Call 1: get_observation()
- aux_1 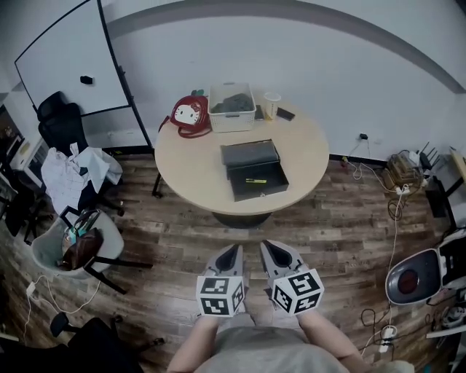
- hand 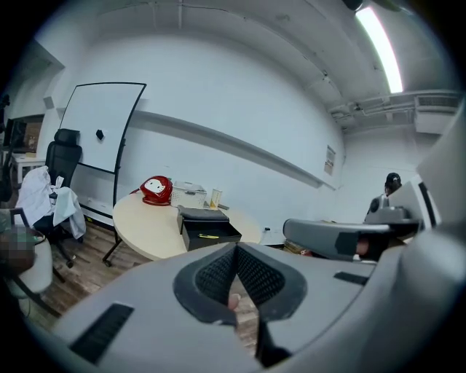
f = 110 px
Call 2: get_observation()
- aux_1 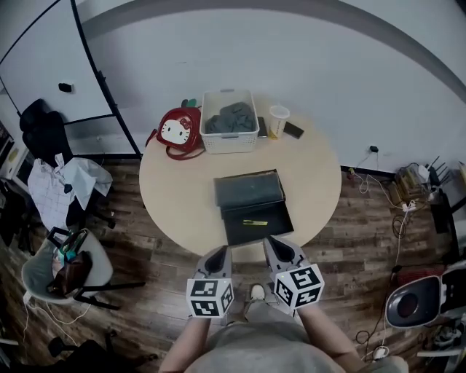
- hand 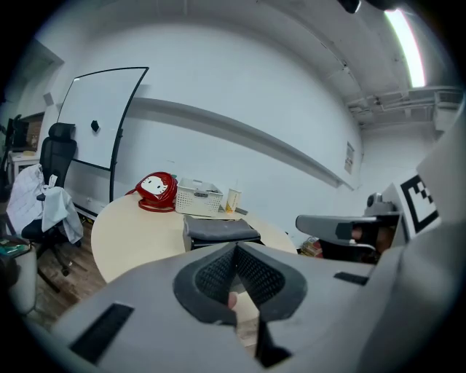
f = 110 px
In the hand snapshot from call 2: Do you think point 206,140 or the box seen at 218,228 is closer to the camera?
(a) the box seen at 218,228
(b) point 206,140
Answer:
(a)
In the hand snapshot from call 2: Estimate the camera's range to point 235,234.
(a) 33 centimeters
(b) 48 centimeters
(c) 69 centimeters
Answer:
(a)
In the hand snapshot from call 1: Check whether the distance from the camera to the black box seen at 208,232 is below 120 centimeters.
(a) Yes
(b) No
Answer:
(a)
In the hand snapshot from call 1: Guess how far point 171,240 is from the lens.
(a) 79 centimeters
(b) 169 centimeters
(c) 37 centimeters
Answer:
(c)
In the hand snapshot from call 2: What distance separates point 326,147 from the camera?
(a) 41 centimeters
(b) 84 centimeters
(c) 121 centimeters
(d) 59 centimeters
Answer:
(c)
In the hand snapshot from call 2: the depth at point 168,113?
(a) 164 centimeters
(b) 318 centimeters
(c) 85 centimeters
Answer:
(c)
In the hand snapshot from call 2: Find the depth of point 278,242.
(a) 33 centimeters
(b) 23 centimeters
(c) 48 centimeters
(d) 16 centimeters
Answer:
(c)
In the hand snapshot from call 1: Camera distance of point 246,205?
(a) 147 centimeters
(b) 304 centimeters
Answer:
(a)
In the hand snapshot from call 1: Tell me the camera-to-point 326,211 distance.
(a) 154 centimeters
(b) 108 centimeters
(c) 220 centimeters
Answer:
(c)
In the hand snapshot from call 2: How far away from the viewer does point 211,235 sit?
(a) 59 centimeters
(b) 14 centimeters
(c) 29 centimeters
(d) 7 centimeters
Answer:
(c)
